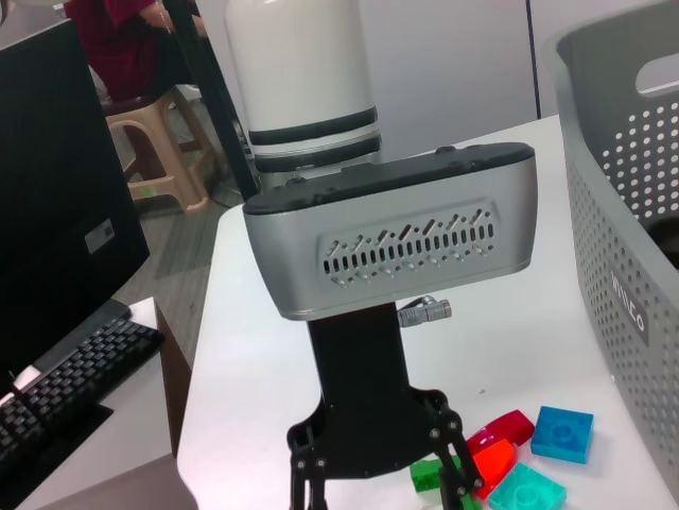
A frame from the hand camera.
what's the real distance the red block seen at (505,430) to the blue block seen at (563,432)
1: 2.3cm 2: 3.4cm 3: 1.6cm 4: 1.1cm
2

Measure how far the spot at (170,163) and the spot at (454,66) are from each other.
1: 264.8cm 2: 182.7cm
2

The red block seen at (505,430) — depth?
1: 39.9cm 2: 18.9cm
1

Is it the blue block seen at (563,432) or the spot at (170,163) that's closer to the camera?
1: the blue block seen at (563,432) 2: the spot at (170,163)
1

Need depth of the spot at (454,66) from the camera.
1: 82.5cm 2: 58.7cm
1

